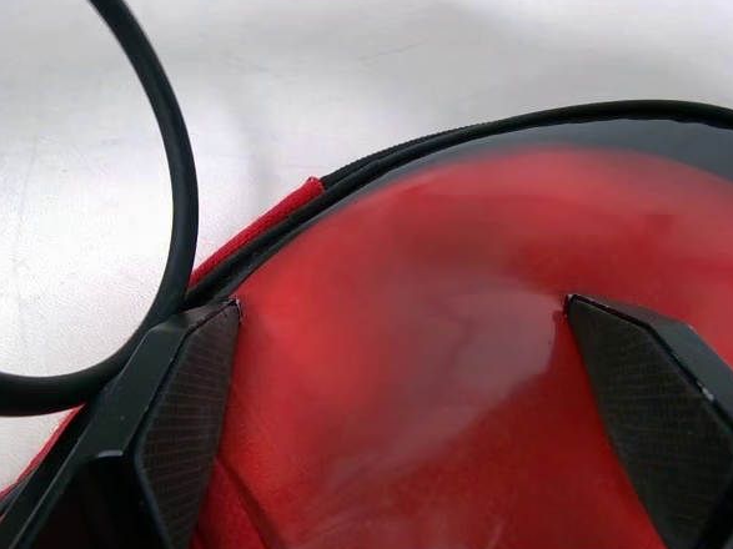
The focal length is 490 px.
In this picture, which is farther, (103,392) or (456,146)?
(456,146)

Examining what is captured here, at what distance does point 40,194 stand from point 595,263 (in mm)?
147

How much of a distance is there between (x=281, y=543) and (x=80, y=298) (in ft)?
0.260

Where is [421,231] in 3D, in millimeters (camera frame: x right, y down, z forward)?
(12, -10, 112)

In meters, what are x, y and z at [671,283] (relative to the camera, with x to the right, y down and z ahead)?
(0.067, 0.002, 0.109)

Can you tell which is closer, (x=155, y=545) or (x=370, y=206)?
(x=155, y=545)

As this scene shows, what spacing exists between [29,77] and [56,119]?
0.84 inches

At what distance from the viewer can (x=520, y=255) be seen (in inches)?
4.32

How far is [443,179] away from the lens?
0.118m

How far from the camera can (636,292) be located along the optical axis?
108mm

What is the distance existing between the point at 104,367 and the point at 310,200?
5.8cm

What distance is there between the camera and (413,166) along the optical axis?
123 mm

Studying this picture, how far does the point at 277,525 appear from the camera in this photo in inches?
3.30

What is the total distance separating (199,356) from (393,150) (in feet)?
0.317

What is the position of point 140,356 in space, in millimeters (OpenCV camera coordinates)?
(-33, 12, 71)

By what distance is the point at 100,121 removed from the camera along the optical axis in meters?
0.149

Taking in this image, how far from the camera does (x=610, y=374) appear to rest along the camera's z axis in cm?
8.6

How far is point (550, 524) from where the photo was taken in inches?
3.25

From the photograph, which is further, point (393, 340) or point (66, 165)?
point (66, 165)

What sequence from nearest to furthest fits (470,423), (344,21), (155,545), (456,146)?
(155,545) < (470,423) < (456,146) < (344,21)

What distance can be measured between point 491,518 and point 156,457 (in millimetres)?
56

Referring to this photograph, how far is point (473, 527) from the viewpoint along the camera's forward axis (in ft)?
0.275

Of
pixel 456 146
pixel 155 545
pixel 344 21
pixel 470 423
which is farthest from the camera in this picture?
pixel 344 21
